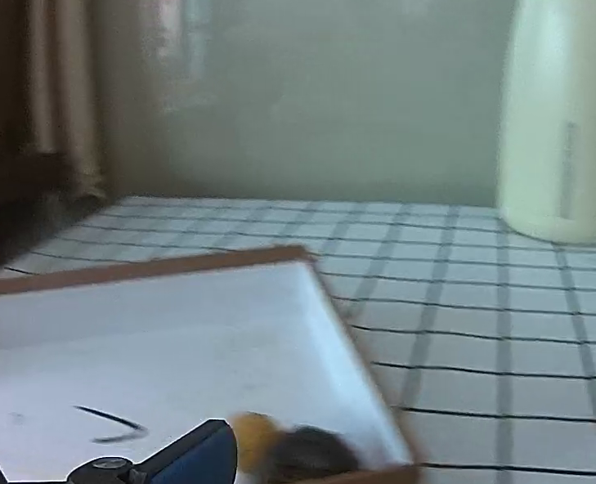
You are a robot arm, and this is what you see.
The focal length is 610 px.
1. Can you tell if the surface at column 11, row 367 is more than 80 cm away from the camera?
No
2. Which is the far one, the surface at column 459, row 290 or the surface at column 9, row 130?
surface at column 9, row 130
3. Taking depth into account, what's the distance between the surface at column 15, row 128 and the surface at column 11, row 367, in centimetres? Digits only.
42.5
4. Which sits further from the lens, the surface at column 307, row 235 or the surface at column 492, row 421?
surface at column 307, row 235
